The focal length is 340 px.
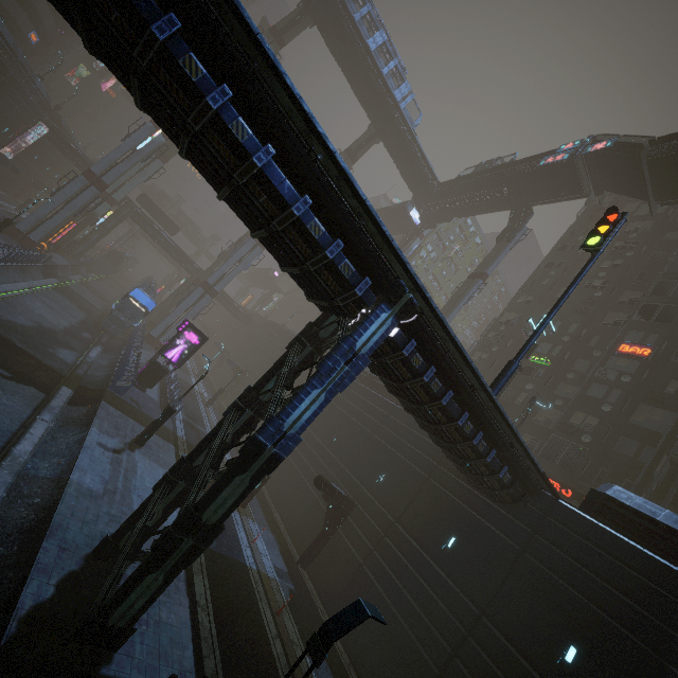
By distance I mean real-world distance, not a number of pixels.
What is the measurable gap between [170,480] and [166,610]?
4011 mm

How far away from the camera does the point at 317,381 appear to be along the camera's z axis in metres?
9.45

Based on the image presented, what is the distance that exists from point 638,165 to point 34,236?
2156 inches

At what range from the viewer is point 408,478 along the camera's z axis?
20.9 m

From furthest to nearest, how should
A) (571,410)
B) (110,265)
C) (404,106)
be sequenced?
(110,265), (404,106), (571,410)

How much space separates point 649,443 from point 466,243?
59694mm

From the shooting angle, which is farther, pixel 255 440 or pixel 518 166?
pixel 518 166

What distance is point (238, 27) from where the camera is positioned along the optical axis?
268 inches

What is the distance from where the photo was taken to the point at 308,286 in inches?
412

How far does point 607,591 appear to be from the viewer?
12.5 metres

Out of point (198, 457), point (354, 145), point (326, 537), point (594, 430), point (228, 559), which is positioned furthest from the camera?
point (354, 145)

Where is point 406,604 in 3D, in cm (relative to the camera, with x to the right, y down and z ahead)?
(322, 1268, 1620)

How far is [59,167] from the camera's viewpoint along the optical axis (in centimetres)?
5931

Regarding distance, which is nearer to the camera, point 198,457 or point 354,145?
point 198,457

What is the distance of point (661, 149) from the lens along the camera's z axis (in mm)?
25141

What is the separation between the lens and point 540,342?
111 ft

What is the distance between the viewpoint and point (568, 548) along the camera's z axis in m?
14.0

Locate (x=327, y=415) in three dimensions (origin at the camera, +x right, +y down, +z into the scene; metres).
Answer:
(-1.00, 6.90, 30.45)

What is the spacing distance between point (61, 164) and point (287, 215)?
7416 cm

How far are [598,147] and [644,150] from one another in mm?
3930

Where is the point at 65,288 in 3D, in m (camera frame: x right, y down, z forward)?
(-30.39, -5.58, 37.62)

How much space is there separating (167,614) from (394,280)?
1228 cm

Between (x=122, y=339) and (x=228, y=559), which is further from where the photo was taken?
(x=122, y=339)
